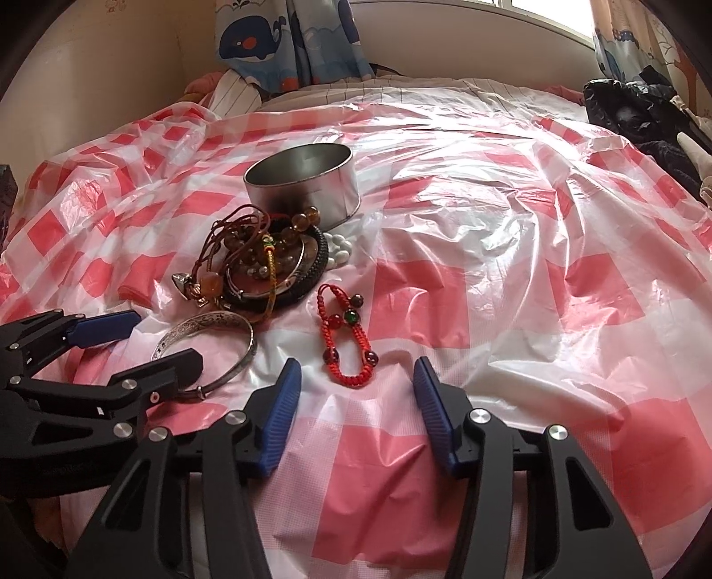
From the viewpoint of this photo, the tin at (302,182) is 19 cm away.
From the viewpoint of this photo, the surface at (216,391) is 12 cm away.
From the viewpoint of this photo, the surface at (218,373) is 13 cm away.
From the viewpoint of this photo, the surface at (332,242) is 19 cm away.
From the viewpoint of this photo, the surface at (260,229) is 17 cm away.
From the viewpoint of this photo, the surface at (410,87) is 68 cm away.
